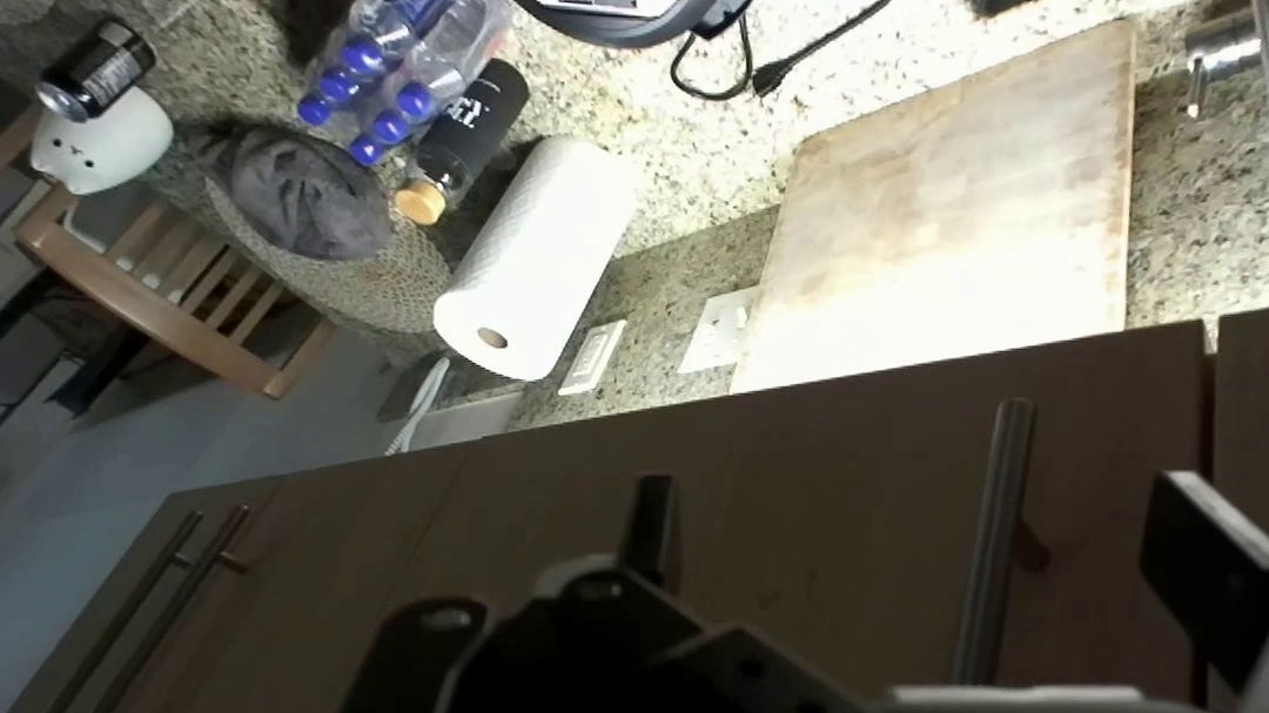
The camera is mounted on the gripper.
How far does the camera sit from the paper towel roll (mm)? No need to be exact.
1009 millimetres
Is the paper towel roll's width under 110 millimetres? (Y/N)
N
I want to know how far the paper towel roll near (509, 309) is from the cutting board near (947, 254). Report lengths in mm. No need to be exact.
517 millimetres
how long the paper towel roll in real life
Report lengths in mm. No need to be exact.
322 millimetres
